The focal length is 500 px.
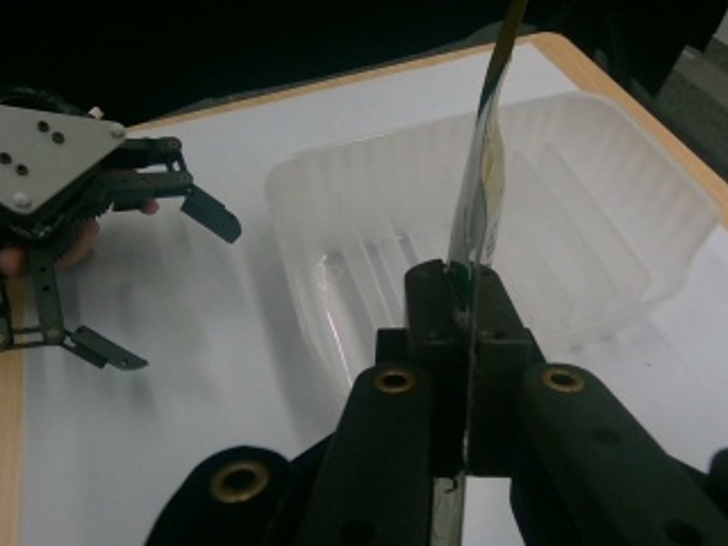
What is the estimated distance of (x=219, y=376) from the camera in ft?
1.05

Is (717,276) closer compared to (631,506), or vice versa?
(631,506)

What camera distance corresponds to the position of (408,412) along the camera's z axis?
0.07m

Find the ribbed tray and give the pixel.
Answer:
(615,214)

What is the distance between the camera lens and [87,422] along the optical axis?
308 millimetres

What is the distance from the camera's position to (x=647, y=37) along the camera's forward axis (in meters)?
1.16

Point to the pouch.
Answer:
[481, 171]

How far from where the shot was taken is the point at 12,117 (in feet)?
0.74

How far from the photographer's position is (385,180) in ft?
1.07

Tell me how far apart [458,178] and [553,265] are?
9.5 centimetres

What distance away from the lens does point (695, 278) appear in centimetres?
33.6

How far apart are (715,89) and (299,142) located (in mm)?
1600

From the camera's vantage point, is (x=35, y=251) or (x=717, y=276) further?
(x=717, y=276)

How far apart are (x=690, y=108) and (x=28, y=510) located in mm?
1746

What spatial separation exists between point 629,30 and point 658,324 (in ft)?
3.87

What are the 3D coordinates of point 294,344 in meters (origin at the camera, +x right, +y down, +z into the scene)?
(-0.044, 0.047, 0.329)

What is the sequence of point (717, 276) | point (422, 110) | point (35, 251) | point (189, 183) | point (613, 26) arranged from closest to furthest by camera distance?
point (35, 251) → point (189, 183) → point (717, 276) → point (422, 110) → point (613, 26)

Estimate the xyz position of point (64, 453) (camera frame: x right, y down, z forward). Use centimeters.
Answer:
(-17.2, 10.4, 29.8)

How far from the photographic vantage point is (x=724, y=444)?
0.890 feet
